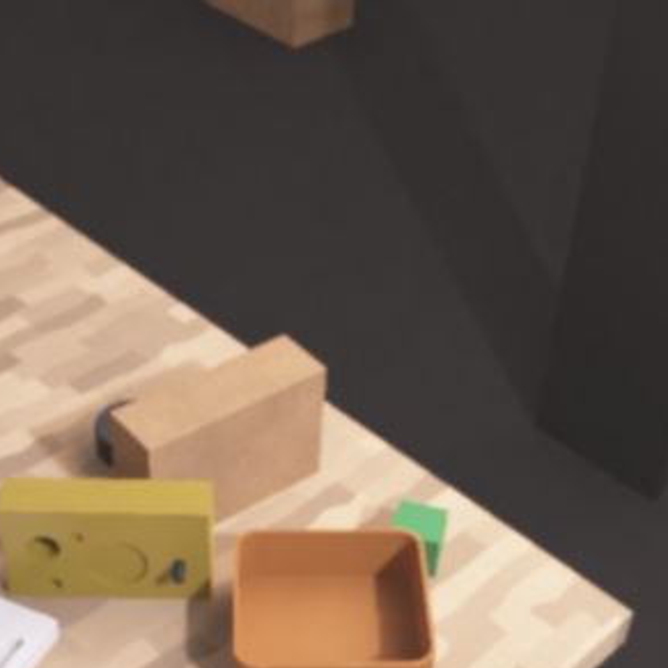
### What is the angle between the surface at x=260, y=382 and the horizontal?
1°.

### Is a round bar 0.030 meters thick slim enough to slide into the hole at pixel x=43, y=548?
No.

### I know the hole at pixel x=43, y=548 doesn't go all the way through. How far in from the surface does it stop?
0.016 meters.

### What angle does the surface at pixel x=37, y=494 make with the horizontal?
0°.

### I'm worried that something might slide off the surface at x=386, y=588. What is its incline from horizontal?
1°.

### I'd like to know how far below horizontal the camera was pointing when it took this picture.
37°.

